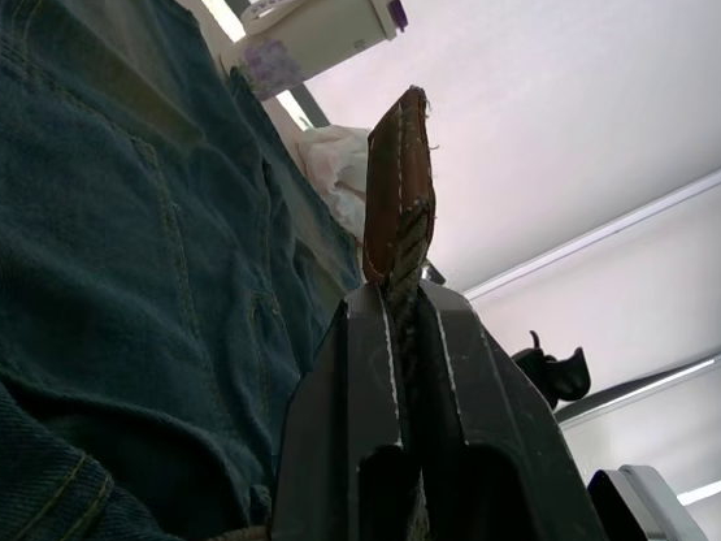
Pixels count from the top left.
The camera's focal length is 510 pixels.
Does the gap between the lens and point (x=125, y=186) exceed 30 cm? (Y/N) N
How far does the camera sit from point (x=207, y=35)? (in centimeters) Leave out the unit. 48.2
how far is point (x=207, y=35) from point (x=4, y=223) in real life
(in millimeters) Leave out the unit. 385
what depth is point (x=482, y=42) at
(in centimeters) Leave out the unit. 95.7
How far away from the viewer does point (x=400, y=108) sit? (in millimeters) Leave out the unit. 103
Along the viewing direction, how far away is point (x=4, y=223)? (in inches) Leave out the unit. 6.3
